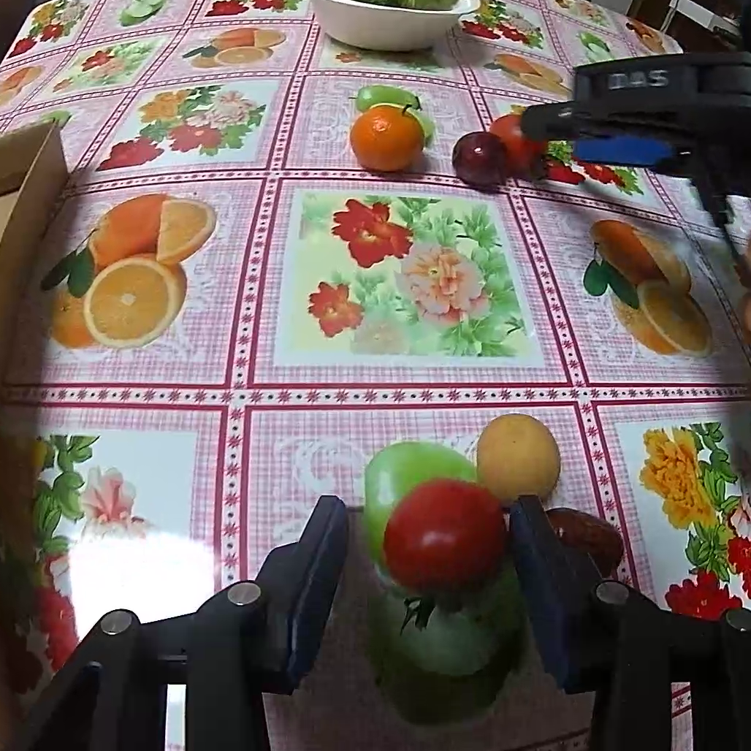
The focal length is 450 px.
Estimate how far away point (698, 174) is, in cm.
11.9
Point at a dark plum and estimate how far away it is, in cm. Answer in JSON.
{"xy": [482, 158], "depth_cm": 19.8}
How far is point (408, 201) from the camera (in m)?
0.198
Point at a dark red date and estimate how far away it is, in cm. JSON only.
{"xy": [585, 536], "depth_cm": 12.1}
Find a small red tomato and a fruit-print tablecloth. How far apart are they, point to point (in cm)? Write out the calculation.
Small red tomato: pixel (444, 532), depth ~ 10.4 cm
Fruit-print tablecloth: pixel (275, 379), depth ~ 14.3 cm
Difference in the image plane ~ 6.6 cm
Depth difference = 14.3 - 10.4 = 3.9 cm
Distance = sqrt(difference in the image plane**2 + depth difference**2) = sqrt(6.6**2 + 3.9**2) = 7.7 cm
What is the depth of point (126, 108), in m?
0.203
